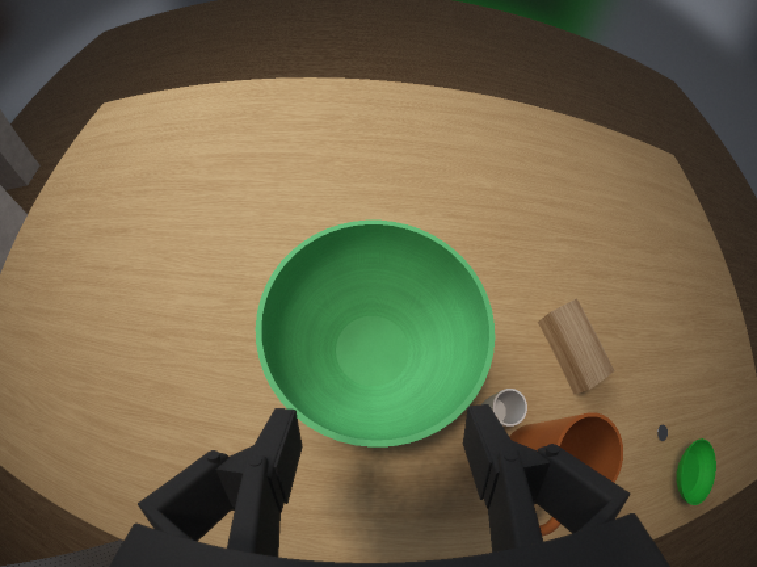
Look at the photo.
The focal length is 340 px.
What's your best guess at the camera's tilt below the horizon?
63°.
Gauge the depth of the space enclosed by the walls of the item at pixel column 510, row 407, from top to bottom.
39 mm.
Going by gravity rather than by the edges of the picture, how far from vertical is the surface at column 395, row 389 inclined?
56°.
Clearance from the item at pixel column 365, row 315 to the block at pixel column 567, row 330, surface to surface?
101 mm.
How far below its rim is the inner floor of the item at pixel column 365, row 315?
83 mm.
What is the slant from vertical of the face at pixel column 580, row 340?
90°.
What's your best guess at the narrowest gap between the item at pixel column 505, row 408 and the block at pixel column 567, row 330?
79 mm.
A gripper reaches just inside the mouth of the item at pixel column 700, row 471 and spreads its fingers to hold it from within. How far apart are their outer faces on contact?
84 mm.
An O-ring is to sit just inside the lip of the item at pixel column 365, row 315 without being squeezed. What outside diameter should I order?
171 mm.
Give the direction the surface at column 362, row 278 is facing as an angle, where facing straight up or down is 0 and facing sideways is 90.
47°.
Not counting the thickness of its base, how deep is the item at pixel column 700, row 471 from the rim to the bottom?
20 mm.
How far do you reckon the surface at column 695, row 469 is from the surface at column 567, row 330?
298 mm.
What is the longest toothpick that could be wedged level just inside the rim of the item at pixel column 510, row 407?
30 mm.
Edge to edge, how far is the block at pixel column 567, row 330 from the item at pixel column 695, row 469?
166 mm.
